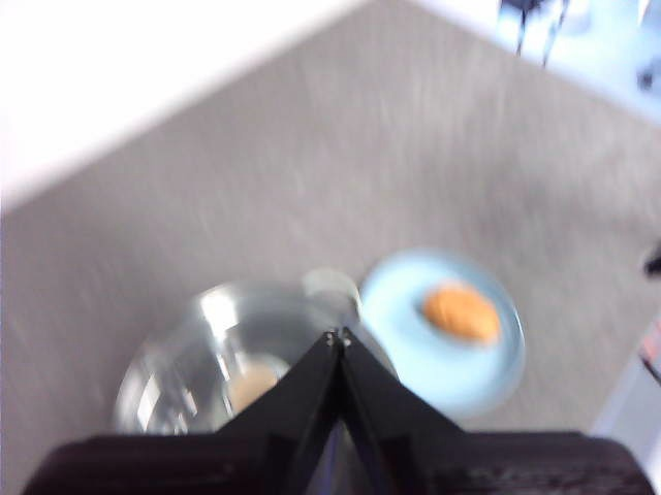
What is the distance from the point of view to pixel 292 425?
0.264 feet

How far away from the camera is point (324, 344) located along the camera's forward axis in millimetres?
117

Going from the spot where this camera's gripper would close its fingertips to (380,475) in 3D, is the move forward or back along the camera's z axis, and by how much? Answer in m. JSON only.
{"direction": "back", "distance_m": 0.058}

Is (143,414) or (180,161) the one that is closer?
(143,414)

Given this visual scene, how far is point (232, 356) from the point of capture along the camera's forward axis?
463 mm

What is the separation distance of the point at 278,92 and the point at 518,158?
44.2cm

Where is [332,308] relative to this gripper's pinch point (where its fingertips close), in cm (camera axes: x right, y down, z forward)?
(-0.6, 3.3, 33.0)

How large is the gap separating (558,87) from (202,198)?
2.256 feet

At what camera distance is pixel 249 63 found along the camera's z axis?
3.010 ft

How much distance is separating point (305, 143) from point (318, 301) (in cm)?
40.2

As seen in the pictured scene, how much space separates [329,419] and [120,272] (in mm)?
603

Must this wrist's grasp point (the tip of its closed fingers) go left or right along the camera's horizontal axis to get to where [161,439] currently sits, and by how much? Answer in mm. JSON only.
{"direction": "left", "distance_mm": 21}

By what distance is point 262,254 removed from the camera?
26.06 inches

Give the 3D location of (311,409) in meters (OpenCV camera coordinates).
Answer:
(-0.005, 0.030, 0.087)

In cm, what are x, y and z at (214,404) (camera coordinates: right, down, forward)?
(-12.0, 15.2, 45.6)

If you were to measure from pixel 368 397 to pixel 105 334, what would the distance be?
0.582m

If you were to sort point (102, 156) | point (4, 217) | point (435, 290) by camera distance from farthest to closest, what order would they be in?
point (102, 156)
point (4, 217)
point (435, 290)

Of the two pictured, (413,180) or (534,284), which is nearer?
(534,284)

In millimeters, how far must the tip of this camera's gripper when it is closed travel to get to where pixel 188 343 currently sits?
343

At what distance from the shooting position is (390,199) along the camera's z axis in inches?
28.61

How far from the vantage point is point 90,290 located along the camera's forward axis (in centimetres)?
62.1

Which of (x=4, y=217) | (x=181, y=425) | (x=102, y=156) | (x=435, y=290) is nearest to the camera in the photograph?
(x=181, y=425)

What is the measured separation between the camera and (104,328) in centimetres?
59.0

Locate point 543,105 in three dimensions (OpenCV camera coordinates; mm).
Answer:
(376, -261, 862)

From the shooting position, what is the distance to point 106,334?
1.920 ft

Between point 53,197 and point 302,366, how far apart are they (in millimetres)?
748
